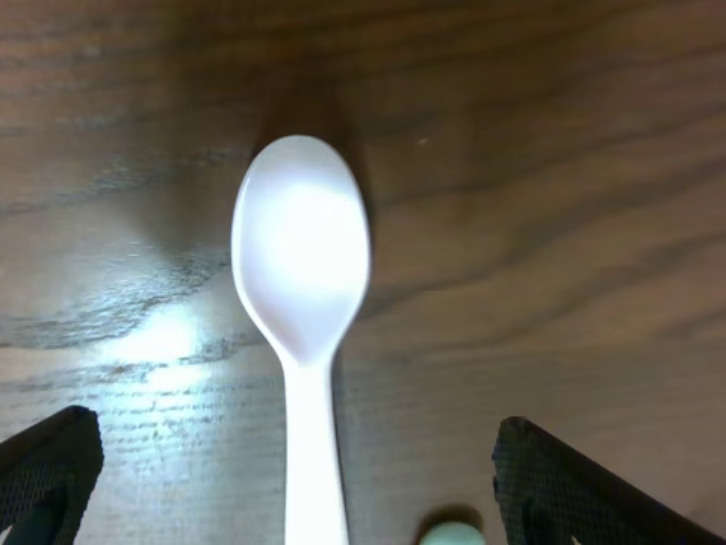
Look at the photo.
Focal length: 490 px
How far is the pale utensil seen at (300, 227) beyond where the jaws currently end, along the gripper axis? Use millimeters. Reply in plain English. The approach-axis offset between the TCP and the pale utensil seen at (300, 227) is 36 mm.
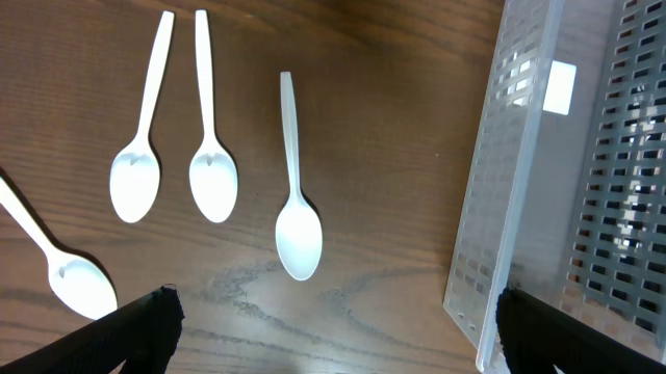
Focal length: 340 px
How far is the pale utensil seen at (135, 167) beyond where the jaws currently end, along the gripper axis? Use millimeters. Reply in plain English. The approach-axis offset between the TCP and the pale utensil seen at (135, 167) is 174 mm.
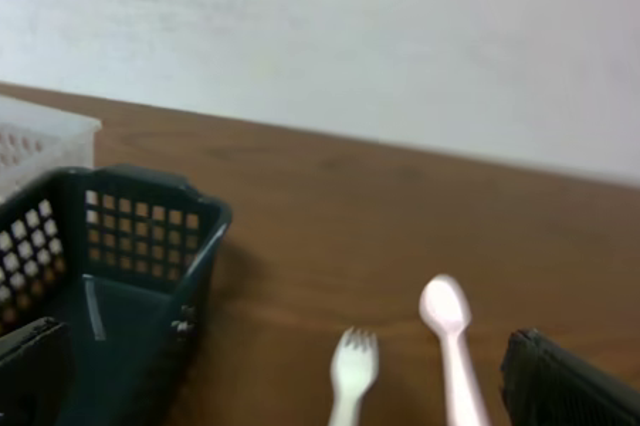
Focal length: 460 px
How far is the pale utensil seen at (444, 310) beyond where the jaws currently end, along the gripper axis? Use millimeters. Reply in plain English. The approach-axis offset between the TCP and the pale utensil seen at (444, 310) is 206 mm.
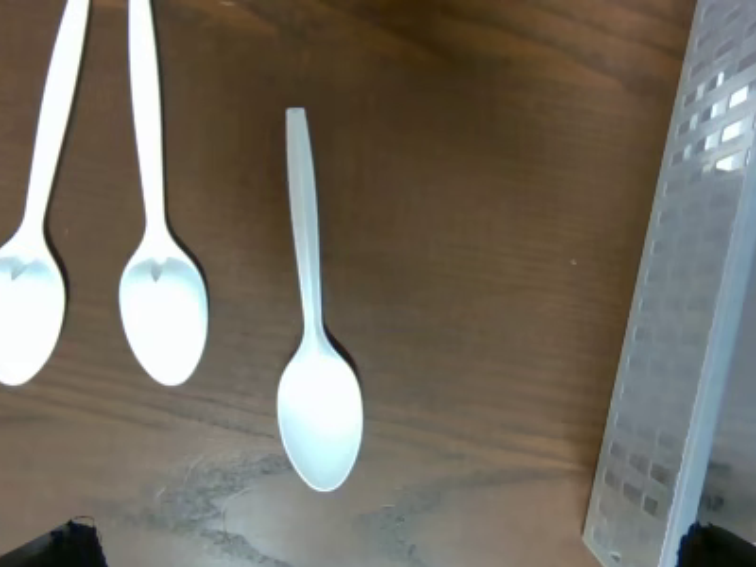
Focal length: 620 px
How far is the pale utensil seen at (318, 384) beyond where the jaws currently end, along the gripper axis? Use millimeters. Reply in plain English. The approach-axis offset between the TCP and the pale utensil seen at (318, 384) is 171 mm.
